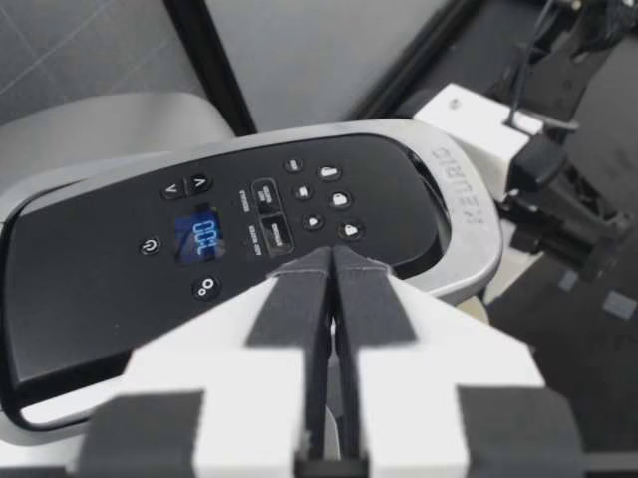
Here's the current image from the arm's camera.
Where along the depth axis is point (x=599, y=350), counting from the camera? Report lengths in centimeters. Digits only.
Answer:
49.7
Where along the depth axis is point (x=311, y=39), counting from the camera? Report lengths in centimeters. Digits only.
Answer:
55.4
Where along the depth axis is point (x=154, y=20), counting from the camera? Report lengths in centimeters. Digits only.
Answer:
41.5
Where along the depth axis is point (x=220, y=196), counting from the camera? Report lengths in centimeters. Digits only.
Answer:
26.3
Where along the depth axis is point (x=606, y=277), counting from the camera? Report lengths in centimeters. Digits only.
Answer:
52.7
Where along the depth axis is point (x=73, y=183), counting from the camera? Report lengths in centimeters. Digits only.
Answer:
28.6
